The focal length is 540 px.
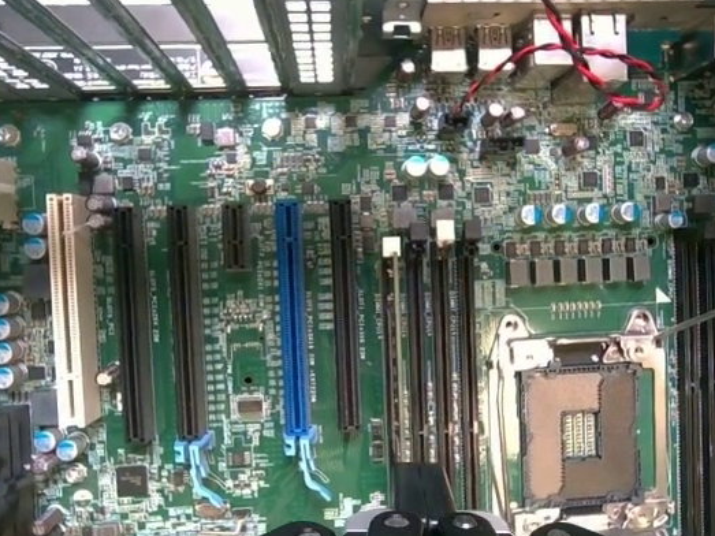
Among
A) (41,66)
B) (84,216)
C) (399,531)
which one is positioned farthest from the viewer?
(84,216)

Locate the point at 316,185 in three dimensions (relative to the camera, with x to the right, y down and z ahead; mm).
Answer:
(-16, -33, 218)

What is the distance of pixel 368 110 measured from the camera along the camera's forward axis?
0.219 m

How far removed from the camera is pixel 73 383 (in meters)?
0.200

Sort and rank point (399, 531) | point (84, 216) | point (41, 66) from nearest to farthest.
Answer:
point (399, 531) < point (41, 66) < point (84, 216)

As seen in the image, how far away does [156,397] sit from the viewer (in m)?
0.216

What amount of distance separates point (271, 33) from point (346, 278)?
0.296ft

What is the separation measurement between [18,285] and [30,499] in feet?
0.276

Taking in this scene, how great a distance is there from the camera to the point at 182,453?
201 mm

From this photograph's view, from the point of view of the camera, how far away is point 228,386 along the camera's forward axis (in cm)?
21.7

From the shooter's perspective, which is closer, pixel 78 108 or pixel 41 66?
pixel 41 66

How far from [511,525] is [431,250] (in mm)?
118

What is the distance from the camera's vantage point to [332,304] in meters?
0.218

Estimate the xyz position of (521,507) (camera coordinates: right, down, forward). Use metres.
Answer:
(0.069, 0.100, 0.219)

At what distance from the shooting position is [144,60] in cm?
18.5

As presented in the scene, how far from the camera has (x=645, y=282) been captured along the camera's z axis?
222 mm

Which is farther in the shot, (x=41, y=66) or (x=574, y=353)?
(x=574, y=353)

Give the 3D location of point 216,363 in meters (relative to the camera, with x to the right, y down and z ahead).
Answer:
(-0.056, 0.038, 0.217)

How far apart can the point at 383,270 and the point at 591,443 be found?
0.115 metres

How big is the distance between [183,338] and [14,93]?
0.363ft

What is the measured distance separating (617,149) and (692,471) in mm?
140

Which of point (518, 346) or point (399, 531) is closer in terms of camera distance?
point (399, 531)

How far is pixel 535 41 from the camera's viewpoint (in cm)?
19.1
